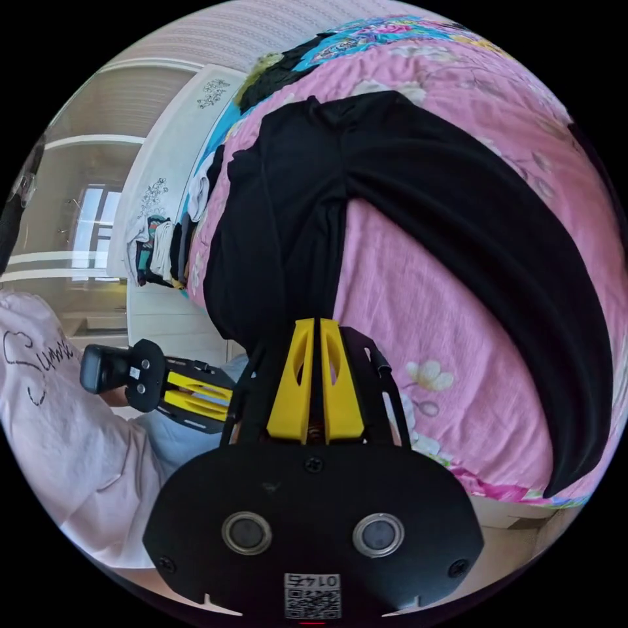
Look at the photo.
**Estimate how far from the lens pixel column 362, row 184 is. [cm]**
18.9 cm

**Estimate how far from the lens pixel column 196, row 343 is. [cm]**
163.2 cm

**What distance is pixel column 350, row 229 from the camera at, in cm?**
22.1 cm

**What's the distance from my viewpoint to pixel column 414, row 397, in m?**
0.171 m

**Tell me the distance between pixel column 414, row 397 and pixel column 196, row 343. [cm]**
196.4 cm

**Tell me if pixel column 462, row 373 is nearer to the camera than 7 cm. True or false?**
false

